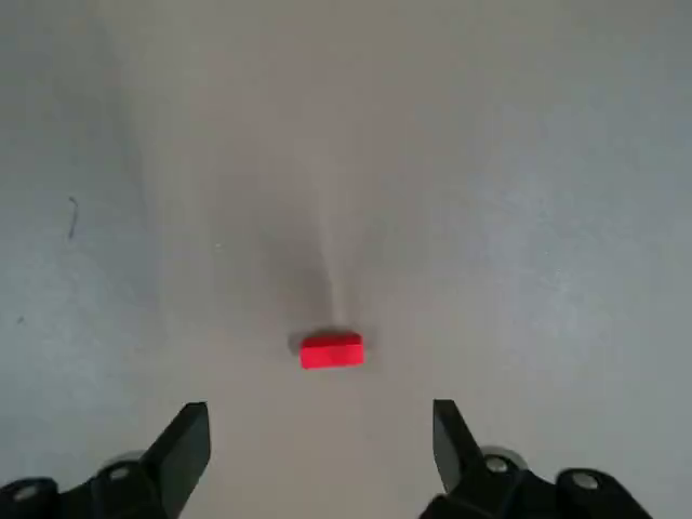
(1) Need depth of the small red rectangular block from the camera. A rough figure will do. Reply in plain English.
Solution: The range from the camera to the small red rectangular block is 21 cm.
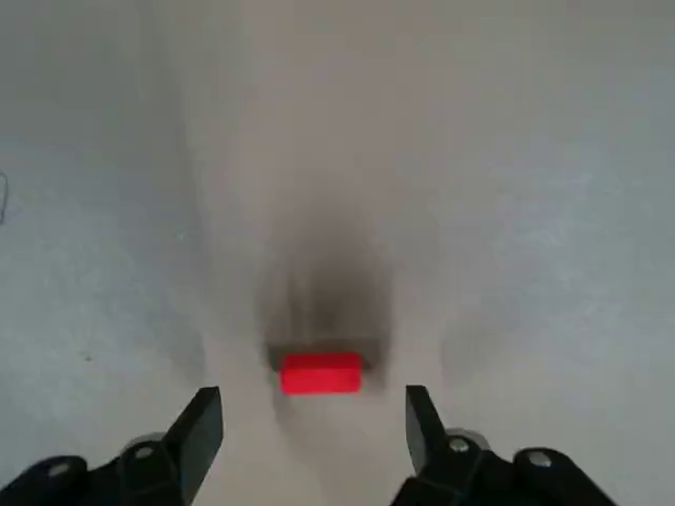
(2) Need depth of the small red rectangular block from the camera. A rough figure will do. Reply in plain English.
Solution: The range from the camera to the small red rectangular block is 16 cm.
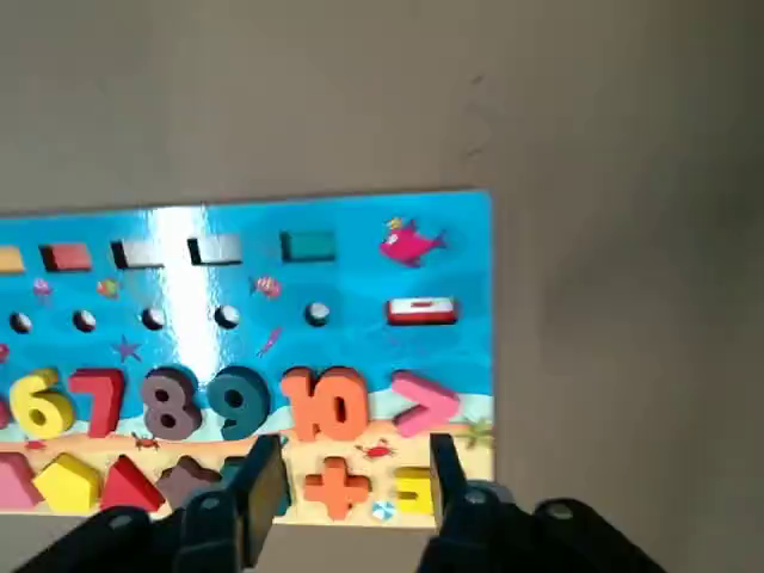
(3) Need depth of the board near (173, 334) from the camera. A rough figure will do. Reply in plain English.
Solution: The range from the camera to the board is 23 cm.
